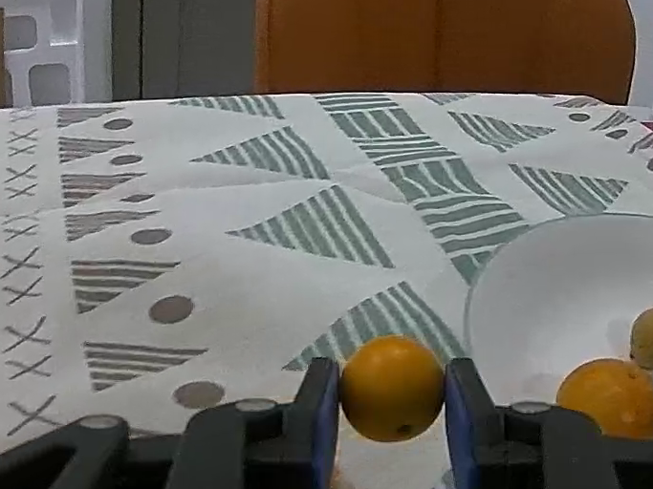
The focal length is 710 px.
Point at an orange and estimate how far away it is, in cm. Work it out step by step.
Pixel: (390, 381)
Edge pixels: (391, 335), (391, 441)
Size in the image = 441 - 335 = 106 px
Actual size ~ 2.2 cm
Depth = focal length * actual size / size in the image = 710 * 2.2 / 106 = 14.7 cm
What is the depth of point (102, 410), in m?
0.23
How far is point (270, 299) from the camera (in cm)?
30.1
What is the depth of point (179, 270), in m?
0.30
